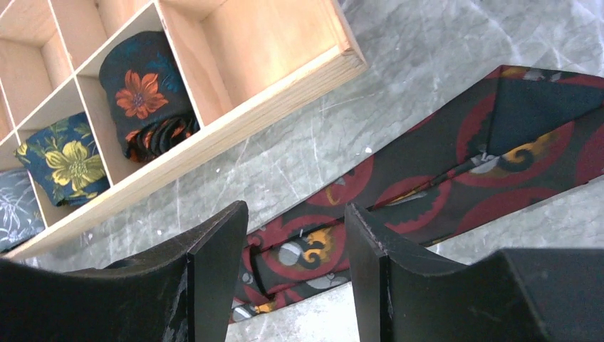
Projected onto the approach axis, the distance from the fingertips to the overlapping fabric at 139,75 comes to 4.6 in.
Relative to the camera, the wooden tray at 267,53 sits at a depth of 9.6 in.
Relative to the gripper, the overlapping fabric at 139,75 is on the left.
The side of the gripper that the wooden tray at 267,53 is on is the left.
